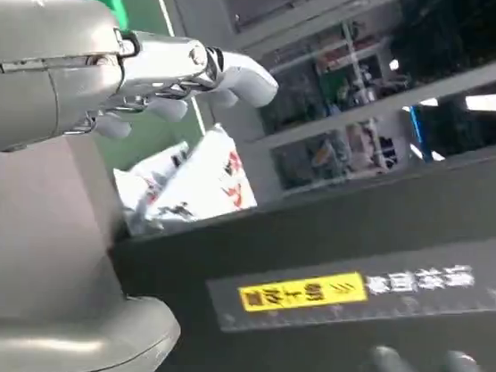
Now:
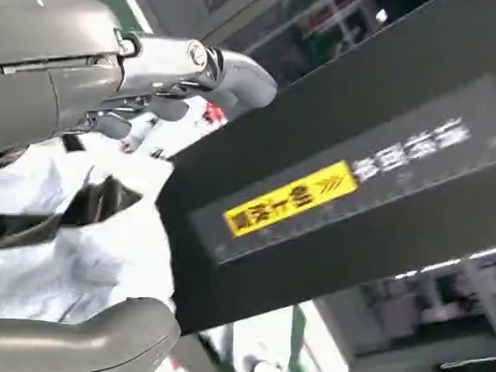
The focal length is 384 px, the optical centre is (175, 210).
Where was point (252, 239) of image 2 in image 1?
[260, 317]
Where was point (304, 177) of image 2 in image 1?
[319, 277]
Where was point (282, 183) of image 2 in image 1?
[298, 277]
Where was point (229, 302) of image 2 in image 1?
[226, 366]
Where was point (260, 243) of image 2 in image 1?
[267, 323]
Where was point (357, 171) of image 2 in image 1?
[369, 284]
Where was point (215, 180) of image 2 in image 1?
[238, 259]
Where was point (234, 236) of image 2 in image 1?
[244, 310]
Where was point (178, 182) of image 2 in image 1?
[200, 251]
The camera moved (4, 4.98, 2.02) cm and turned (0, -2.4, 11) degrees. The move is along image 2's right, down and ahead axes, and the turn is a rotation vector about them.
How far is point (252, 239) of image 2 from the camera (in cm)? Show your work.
Same point in image 1: (260, 317)
Lens distortion: small
Corrected for the turn = (260, 317) rotated by (0, 2.4, -11) degrees = (296, 298)
Disparity in y = 298 - 239 = 59 px
Pixels from centre = 298 - 210 = 88 px
Depth = (focal length * move down - pixels from centre * move ahead) / disparity = (384 * 4.98 - 88 * 2.02) / 59 = (1912.32 - 177.76) / 59 = 1734.56 / 59 = 29.4 cm
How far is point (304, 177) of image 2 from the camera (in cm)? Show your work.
Same point in image 1: (319, 277)
Lens distortion: small
Corrected for the turn = (319, 277) rotated by (0, 2.4, -11) degrees = (348, 247)
Disparity in y = 247 - 177 = 70 px
Pixels from centre = 247 - 210 = 37 px
Depth = (focal length * move down - pixels from centre * move ahead) / disparity = (384 * 4.98 - 37 * 2.02) / 70 = (1912.32 - 74.74) / 70 = 1837.58 / 70 = 26.3 cm
